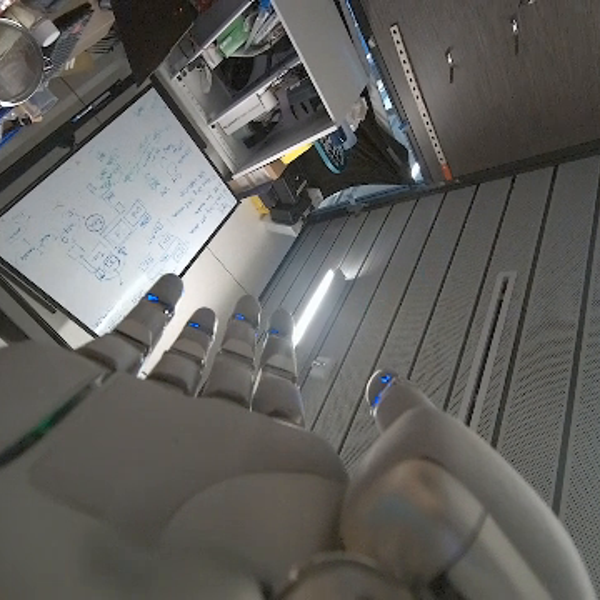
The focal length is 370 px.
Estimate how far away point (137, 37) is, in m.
0.784
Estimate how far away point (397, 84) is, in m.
1.989
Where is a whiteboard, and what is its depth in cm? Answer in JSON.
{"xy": [114, 194], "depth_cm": 184.3}
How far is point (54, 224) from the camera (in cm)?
168.6
